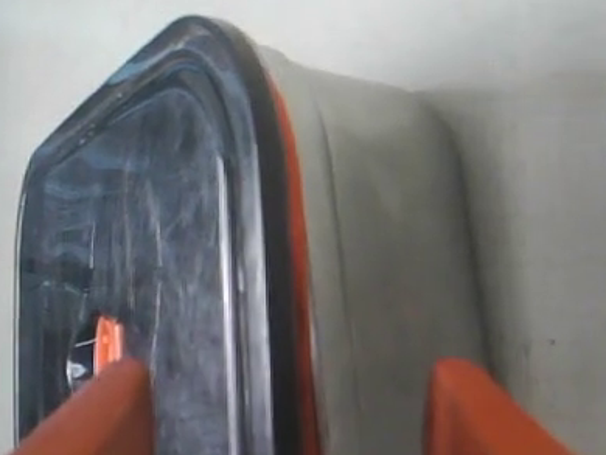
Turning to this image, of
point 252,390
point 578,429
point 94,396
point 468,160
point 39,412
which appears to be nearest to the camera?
point 94,396

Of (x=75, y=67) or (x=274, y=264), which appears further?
(x=75, y=67)

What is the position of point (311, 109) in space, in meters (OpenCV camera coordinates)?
(0.002, -0.025, 0.162)

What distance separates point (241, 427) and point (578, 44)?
10.7cm

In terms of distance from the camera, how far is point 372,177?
173 millimetres

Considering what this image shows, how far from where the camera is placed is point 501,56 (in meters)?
0.184

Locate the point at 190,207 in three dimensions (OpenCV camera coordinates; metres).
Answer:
(-0.023, -0.004, 0.153)

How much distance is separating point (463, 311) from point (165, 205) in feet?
0.254

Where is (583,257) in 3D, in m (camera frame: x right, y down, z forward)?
(0.061, 0.006, 0.167)

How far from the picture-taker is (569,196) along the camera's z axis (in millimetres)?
169

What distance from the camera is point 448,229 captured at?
0.623ft

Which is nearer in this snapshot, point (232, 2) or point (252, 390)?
point (252, 390)

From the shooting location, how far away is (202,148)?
0.489ft

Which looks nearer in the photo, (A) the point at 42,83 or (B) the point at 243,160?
(B) the point at 243,160

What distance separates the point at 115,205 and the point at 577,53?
0.372 feet

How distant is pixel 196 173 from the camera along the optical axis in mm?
151

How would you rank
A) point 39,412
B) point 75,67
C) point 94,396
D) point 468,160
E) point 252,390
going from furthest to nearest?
point 75,67 → point 39,412 → point 468,160 → point 252,390 → point 94,396

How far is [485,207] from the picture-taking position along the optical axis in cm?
19.0

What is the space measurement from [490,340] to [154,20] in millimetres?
242

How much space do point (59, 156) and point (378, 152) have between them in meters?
0.109

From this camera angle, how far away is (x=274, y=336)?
134 millimetres

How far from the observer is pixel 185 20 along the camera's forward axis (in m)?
0.163

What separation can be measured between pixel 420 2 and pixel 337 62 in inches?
1.57
